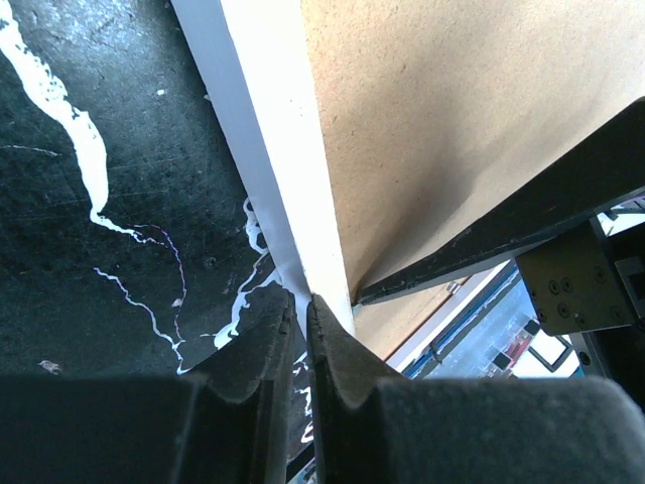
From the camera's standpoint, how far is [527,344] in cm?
92.7

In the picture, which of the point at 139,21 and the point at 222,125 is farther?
the point at 222,125

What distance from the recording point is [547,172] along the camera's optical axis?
145 millimetres

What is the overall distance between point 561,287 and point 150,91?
17.0cm

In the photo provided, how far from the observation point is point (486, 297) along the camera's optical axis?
0.45m

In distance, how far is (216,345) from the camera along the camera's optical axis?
0.521ft

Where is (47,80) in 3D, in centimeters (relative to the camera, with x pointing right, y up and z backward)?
(-4.9, 2.9, -7.5)

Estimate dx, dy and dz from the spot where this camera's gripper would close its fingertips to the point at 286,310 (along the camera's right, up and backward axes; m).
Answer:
(-0.002, 0.000, 0.024)

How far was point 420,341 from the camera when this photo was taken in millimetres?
299

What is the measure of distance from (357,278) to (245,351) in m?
0.10

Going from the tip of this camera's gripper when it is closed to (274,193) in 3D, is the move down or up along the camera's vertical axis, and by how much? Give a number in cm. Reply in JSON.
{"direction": "up", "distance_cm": 3.2}

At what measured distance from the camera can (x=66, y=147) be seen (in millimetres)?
83

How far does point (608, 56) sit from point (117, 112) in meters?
0.27

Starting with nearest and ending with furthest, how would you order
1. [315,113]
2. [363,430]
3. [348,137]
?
[363,430]
[315,113]
[348,137]

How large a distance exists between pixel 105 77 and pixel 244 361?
6.1 cm

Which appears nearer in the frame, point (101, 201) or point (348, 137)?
point (101, 201)

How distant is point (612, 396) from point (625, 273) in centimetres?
15.1

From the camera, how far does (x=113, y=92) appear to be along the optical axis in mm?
84

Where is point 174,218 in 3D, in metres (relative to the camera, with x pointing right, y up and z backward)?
(-0.039, 0.006, -0.112)

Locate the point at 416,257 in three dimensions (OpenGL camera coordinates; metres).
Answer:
(0.047, -0.008, -0.221)

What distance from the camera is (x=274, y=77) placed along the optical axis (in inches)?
3.53

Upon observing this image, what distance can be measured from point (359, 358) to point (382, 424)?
5.4 centimetres

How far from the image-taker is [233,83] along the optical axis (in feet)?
0.29

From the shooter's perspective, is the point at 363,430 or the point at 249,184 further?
the point at 249,184

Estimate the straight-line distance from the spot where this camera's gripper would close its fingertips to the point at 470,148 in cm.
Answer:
10.3

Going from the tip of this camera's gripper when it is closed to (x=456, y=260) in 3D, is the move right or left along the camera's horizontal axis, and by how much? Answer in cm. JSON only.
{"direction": "right", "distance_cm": 5.7}

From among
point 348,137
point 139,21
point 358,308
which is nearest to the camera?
point 139,21
